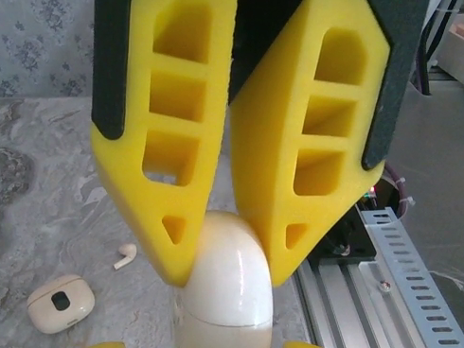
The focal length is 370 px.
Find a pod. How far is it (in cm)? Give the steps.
Position in the image: (224, 318)
Edge pixels: (173, 307), (273, 307)
Span in pixels = 273 - 173 = 100 px
Actual span ≈ 2.3 cm
Depth = focal length × actual span / span in pixels = 370 × 2.3 / 100 = 8.5 cm
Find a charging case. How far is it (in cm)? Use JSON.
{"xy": [60, 304], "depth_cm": 31.1}
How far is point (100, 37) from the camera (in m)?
0.065
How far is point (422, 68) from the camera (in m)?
0.615
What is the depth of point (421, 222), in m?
0.417
